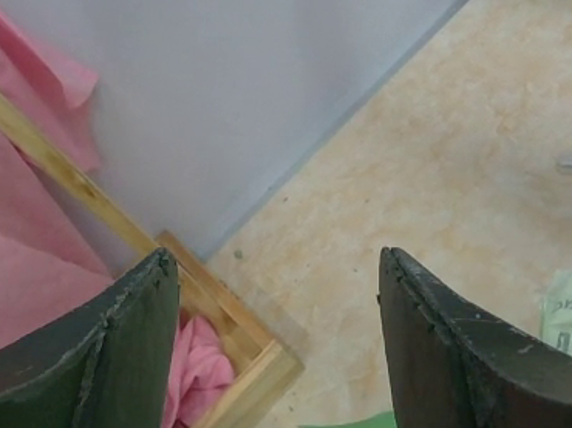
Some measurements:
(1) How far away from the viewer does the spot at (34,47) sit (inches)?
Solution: It's about 19.8 inches away.
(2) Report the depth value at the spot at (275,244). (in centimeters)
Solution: Maybe 70.3 centimeters.
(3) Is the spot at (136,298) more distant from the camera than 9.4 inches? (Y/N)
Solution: N
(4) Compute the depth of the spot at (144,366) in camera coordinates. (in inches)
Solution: Roughly 4.5 inches from the viewpoint.
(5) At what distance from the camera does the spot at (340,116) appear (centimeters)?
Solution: Depth: 78.1 centimeters.
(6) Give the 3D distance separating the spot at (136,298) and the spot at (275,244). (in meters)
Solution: 0.594 meters or so.
